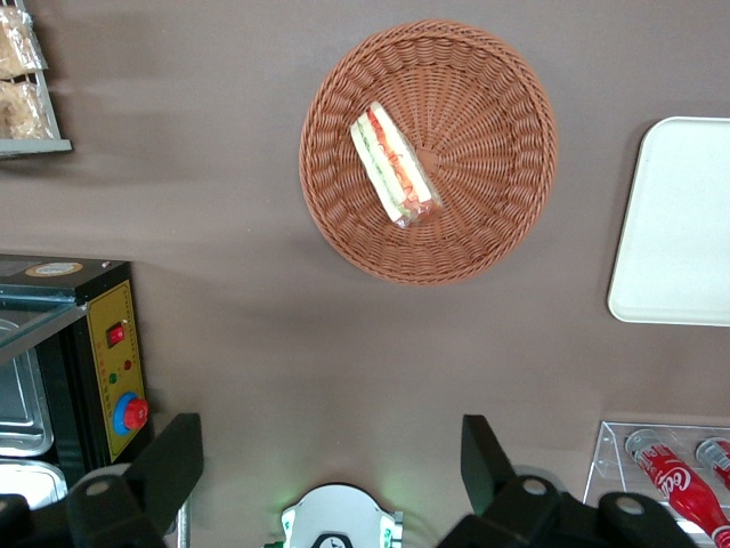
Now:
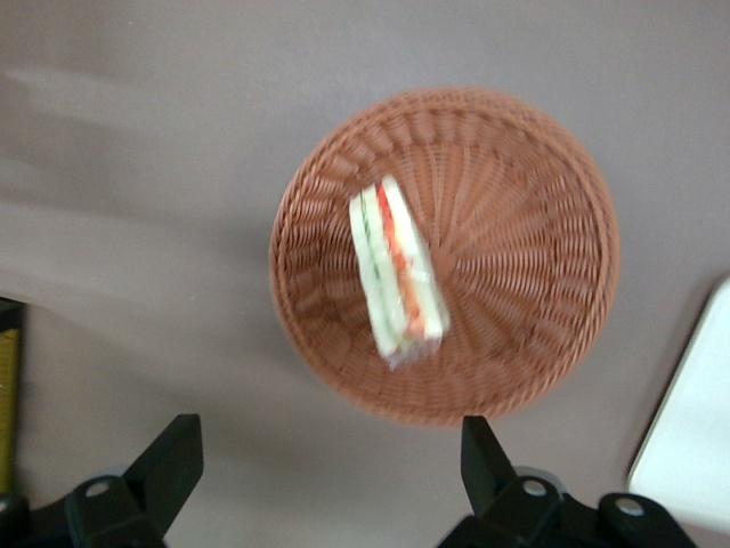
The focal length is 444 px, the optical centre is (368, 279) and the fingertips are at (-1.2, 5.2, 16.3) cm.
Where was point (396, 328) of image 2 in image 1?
[399, 201]
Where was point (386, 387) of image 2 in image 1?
[404, 265]
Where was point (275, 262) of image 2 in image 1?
[305, 182]
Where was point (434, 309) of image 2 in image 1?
[423, 184]
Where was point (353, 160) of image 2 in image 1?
[345, 95]
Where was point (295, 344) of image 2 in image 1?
[332, 242]
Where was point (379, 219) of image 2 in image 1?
[373, 133]
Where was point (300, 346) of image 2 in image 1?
[335, 243]
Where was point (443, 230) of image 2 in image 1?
[423, 135]
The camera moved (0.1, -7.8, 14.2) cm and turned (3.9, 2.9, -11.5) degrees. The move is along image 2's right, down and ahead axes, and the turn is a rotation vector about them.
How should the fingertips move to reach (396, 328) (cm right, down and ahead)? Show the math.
Same point in image 1: (399, 201)
Lens distortion: small
With the camera's turn undone = (399, 201) rotated by (-3.9, -2.9, 11.5) degrees = (388, 237)
Shift in y = 237 − 328 = -91 px
Pixels from centre = 237 − 279 = -42 px
Depth = (focal length × move down − pixels from centre × move ahead) ÷ shift = (444 × (-7.8) − (-42) × 14.2) ÷ (-91) = (-3463.2 − (-596.4)) ÷ (-91) = -2866.8 ÷ (-91) = 31.5 cm
Right of the camera = (x − centre x) × depth ÷ focal length = (396 − 368) × 31.5 ÷ 444 = 2.0 cm
Down from the camera = (y − centre y) × depth ÷ focal length = (328 − 279) × 31.5 ÷ 444 = 3.5 cm
Offset = (right, down, depth) − fingertips = (2.0, 3.5, 31.5) − (-1.2, 5.2, 16.3) = (3.2, -1.7, 15.2) cm
Would closing now pinch that exact spot? no
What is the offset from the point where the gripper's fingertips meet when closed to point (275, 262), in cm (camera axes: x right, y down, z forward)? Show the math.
Same point in image 1: (305, 182)
Lens distortion: small
With the camera's turn undone = (305, 182) rotated by (-3.9, -2.9, 11.5) degrees = (301, 200)
Shift in y = 200 − 262 = -62 px
Pixels from centre = 200 − 279 = -79 px
Depth = (focal length × move down − pixels from centre × move ahead) ÷ shift = (444 × (-7.8) − (-79) × 14.2) ÷ (-62) = (-3463.2 − (-1121.8)) ÷ (-62) = -2341.4 ÷ (-62) = 37.8 cm
Right of the camera = (x − centre x) × depth ÷ focal length = (275 − 368) × 37.8 ÷ 444 = -7.9 cm
Down from the camera = (y − centre y) × depth ÷ focal length = (262 − 279) × 37.8 ÷ 444 = -1.4 cm
Offset = (right, down, depth) − fingertips = (-7.9, -1.4, 37.8) − (-1.2, 5.2, 16.3) = (-6.7, -6.6, 21.5) cm
Would closing now pinch that exact spot? no
